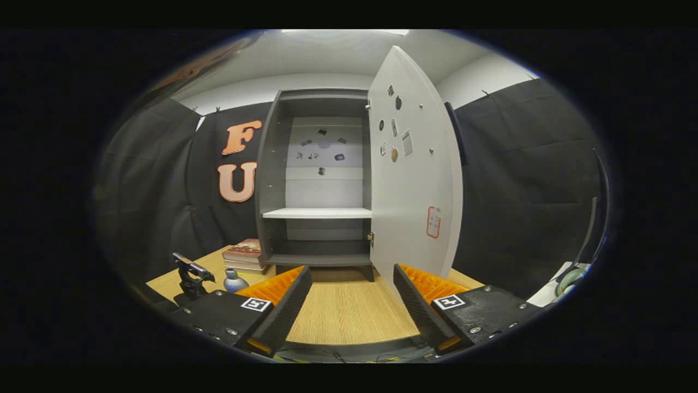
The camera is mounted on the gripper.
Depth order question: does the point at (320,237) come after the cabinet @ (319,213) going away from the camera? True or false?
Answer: True
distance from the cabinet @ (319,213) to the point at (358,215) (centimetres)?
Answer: 4.8
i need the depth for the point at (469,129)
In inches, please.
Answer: 11.5
